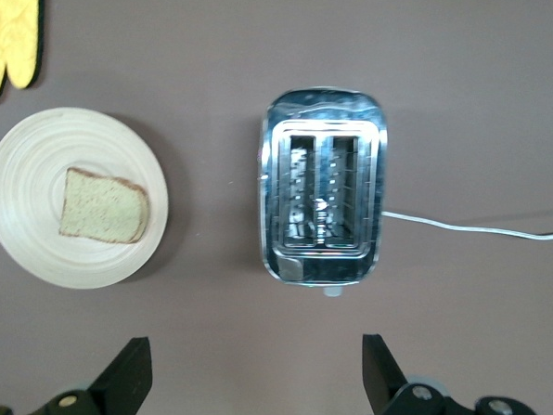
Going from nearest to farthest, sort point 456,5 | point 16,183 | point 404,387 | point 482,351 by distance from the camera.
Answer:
point 404,387, point 456,5, point 16,183, point 482,351

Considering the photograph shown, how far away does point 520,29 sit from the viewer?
58.4 centimetres

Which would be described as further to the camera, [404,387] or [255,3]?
[255,3]

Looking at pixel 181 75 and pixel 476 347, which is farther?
pixel 476 347

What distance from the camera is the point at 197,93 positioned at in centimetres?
60.9

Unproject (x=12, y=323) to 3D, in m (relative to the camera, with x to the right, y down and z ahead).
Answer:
(-0.496, 0.218, 0.672)

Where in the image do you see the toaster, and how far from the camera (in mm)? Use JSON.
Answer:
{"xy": [324, 198], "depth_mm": 455}

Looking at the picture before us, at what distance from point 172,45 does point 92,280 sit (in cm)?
42.6

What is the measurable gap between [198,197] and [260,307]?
9.05 inches

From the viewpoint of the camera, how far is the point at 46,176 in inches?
24.61

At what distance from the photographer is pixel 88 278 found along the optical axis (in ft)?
2.056

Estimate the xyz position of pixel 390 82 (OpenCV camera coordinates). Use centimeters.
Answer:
(19.1, -21.0, 59.9)

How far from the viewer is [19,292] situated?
665mm

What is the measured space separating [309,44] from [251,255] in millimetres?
373

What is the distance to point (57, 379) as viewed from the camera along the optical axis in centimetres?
68.3

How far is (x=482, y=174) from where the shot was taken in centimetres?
61.8

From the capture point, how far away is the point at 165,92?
2.001 ft

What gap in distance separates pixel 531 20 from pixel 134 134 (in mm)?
672
